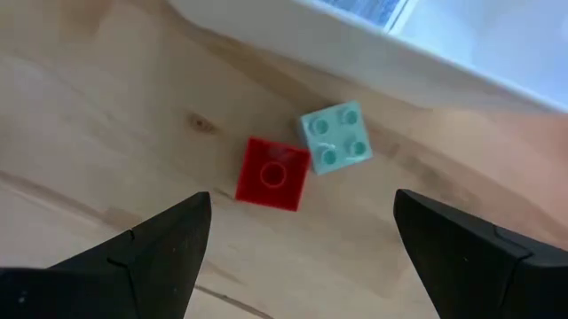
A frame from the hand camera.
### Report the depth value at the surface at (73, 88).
I'd say 14.8 centimeters.

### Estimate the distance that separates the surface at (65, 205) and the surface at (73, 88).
Looks like 6.2 centimeters.

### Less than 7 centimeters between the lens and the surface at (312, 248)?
Nope

